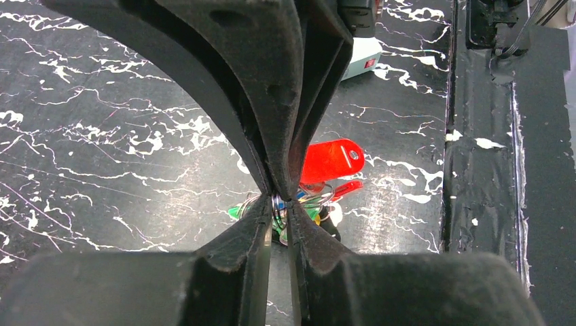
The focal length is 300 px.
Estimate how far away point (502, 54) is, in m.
0.350
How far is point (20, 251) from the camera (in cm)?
30.0
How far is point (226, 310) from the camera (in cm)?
5.5
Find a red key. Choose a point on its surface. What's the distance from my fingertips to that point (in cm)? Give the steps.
Where the fingertips would meet: pixel (277, 200), depth ≈ 14.9 cm
Red key: pixel (335, 157), depth ≈ 15.7 cm
Ahead = object depth - fingertip depth = 15.7 - 14.9 = 0.8 cm
Right of the fingertips ≈ 3.0 cm
Down from the fingertips ≈ -2.2 cm
Straight-line distance = √(ahead² + right² + down²) = √(0.8² + 3.0² + (-2.2)²) = 3.8 cm
